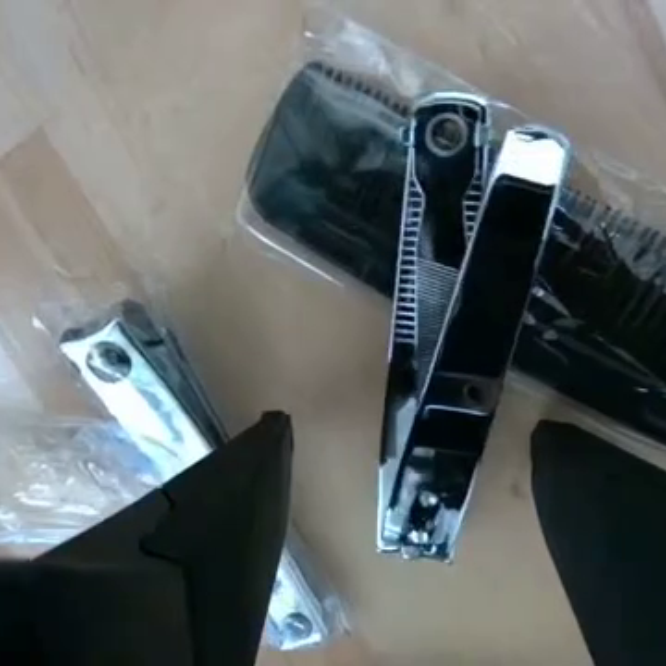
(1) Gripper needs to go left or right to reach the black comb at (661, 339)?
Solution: That's right.
